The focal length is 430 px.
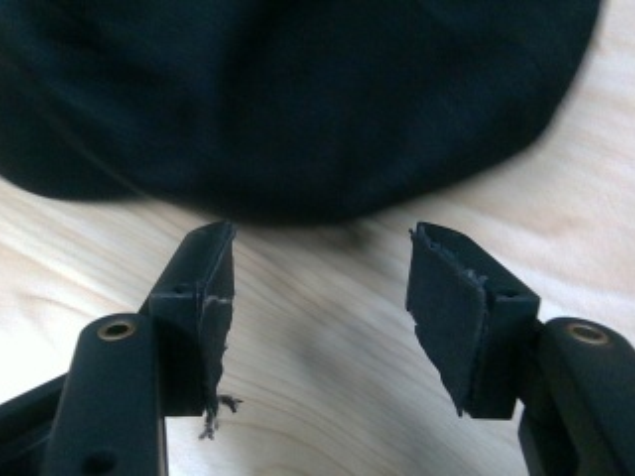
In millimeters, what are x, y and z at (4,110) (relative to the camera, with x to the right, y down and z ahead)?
(-142, -58, 183)

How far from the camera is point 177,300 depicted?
7.0 centimetres

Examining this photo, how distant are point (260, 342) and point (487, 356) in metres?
0.103

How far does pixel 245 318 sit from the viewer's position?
0.552 feet

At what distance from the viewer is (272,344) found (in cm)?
16.5

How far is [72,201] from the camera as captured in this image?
181 millimetres

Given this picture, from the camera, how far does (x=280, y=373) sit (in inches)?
6.32

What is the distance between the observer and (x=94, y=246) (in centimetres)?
17.5

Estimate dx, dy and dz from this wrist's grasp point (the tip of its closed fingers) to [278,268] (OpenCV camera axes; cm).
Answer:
(-1.5, 0.6, 6.6)

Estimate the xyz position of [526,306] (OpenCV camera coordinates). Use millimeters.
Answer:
(35, 11, 75)

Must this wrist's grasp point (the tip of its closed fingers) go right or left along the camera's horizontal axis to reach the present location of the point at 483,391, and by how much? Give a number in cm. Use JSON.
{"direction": "right", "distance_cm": 3.1}

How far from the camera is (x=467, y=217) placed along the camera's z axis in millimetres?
196

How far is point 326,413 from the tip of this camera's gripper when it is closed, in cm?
7.1

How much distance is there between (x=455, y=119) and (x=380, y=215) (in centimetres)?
4.9

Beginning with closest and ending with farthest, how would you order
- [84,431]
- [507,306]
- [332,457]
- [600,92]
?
1. [84,431]
2. [507,306]
3. [332,457]
4. [600,92]

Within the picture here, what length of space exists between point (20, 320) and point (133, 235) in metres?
0.054

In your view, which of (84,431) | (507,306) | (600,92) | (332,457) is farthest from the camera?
(600,92)

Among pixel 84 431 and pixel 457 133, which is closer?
pixel 84 431

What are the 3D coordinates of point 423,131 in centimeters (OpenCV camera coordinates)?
(4.2, -4.2, 17.5)

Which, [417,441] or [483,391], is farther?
[417,441]

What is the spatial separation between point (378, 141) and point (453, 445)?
0.378ft

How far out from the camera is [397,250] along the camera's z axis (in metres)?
0.186

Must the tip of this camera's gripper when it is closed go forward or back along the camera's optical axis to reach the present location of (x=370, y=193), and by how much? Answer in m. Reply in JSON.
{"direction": "forward", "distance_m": 0.064}

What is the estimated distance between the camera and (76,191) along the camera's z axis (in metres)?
0.179

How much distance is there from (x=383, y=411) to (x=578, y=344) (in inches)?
4.02

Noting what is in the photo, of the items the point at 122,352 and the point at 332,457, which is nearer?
the point at 122,352

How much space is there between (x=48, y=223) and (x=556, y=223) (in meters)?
0.222
